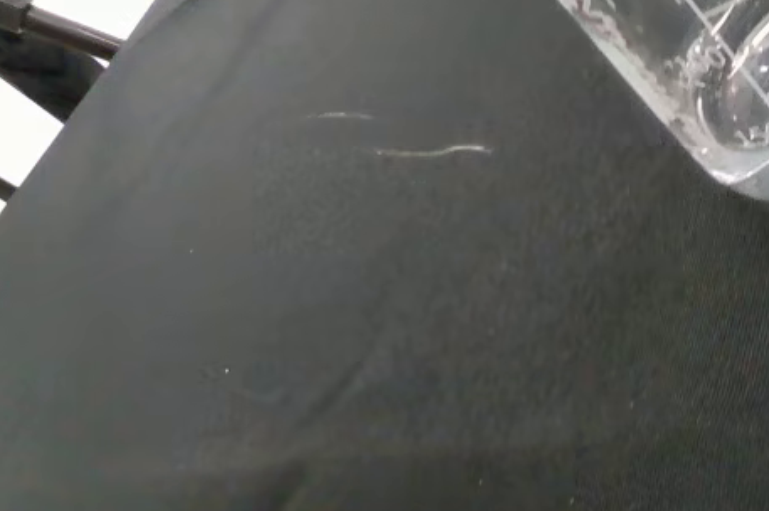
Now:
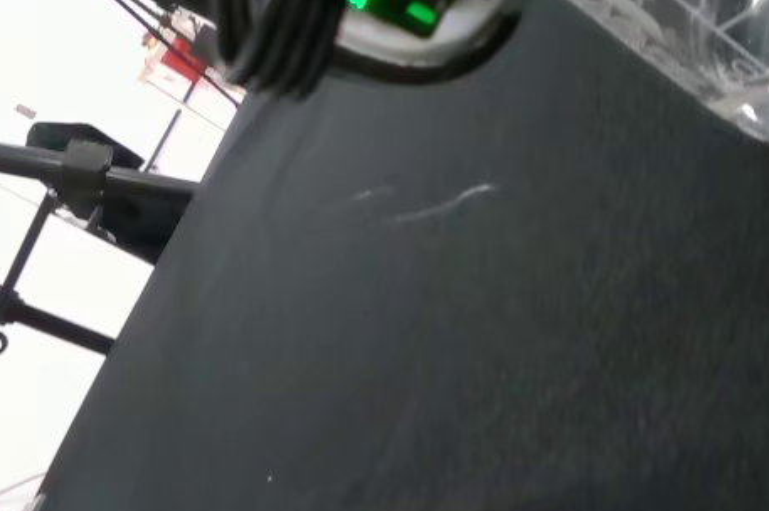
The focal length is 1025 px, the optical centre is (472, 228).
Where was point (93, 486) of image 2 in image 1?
out of view
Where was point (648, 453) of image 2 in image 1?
[635, 429]
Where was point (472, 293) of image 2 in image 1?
[460, 245]
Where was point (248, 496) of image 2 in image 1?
[200, 383]
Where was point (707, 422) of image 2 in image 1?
[693, 415]
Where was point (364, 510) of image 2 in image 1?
[338, 422]
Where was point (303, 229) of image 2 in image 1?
[261, 129]
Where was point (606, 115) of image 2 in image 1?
[611, 112]
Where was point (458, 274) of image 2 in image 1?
[445, 224]
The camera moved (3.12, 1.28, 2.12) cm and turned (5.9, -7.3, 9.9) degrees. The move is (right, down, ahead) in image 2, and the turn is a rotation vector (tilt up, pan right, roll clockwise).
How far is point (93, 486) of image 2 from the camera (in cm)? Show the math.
In image 1: out of view, so can't triangulate
Depth by eye ~ 47.5 cm
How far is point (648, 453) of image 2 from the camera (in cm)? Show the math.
In image 1: (635, 429)
Lens distortion: small
Without the rotation = (635, 429) rotated by (-5.9, 7.3, -9.9) degrees = (822, 504)
Shift in x = 822 - 648 = 174 px
Pixels from centre = 822 - 472 = 350 px
Depth = (focal length * move right - pixels from centre * move ahead) / shift = (1025 * 3.12 - 350 * 2.12) / 174 = (3198 - 742) / 174 = 2456 / 174 = 14.1 cm
